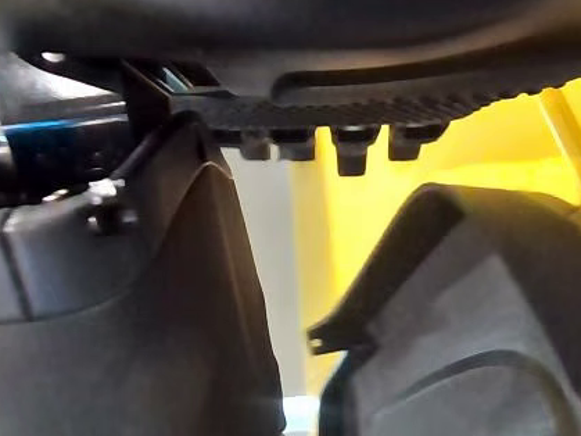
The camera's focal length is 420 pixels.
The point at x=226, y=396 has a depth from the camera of 67 mm.
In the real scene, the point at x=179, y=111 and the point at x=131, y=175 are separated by 25 mm, point to point.
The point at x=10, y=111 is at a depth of 59 mm.
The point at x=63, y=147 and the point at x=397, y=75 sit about 50 mm from each other.
